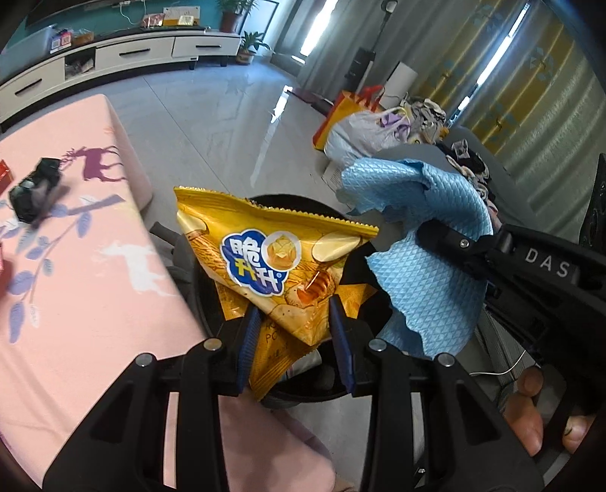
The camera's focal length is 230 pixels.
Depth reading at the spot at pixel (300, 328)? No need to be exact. 107 mm
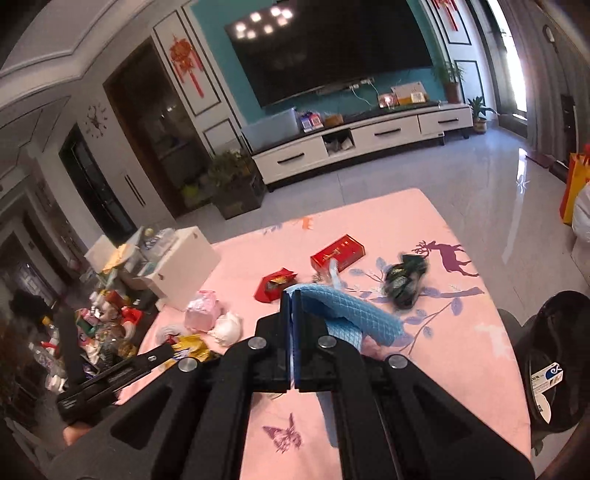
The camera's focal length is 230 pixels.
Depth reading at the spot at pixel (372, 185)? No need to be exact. 1463 mm
